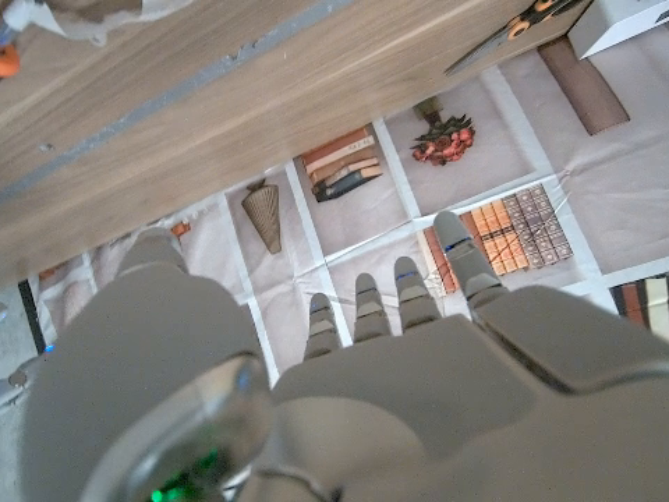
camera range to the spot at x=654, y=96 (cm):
48.7
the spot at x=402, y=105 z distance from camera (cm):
54.6
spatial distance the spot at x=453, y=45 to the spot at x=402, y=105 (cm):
11.7
